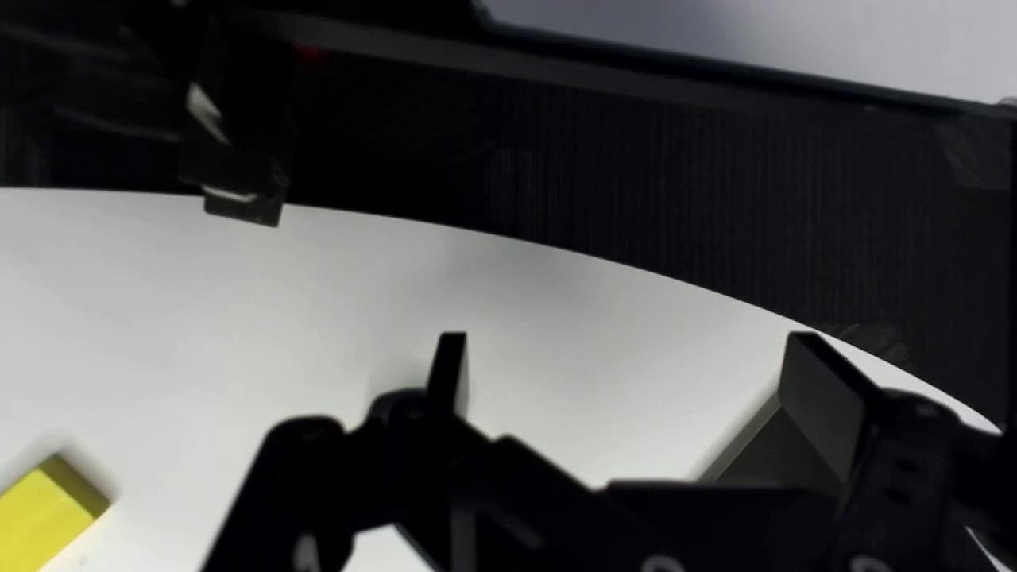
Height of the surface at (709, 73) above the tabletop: 14.1 cm.
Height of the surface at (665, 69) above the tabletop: 14.0 cm.
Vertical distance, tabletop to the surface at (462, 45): 13.6 cm.
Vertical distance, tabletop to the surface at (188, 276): 0.0 cm.
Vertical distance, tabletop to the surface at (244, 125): 11.2 cm.
